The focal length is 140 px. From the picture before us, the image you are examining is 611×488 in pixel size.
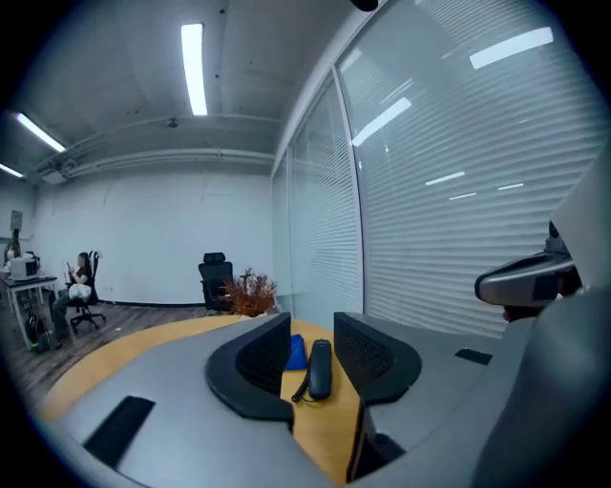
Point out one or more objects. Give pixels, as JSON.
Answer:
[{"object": "telephone", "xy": [320, 368]}]

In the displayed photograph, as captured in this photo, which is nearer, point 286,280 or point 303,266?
point 303,266

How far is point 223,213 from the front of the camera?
2.352 m

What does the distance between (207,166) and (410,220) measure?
3206 mm

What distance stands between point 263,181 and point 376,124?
258.8 centimetres

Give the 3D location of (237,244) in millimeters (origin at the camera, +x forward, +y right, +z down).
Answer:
(2438, -1262, 20)

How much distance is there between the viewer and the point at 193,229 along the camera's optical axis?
2128 millimetres

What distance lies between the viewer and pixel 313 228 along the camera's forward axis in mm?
1022

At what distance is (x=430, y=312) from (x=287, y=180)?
1656 millimetres

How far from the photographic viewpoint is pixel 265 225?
8.699 feet

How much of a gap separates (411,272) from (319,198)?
708 millimetres

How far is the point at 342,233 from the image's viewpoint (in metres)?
0.728

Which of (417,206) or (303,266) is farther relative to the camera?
(303,266)

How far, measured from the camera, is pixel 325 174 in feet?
2.776

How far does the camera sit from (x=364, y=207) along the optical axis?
582mm

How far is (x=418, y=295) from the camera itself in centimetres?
37.8

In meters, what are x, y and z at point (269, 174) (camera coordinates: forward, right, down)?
(2.712, -0.766, -1.396)

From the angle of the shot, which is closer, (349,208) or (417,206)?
(417,206)
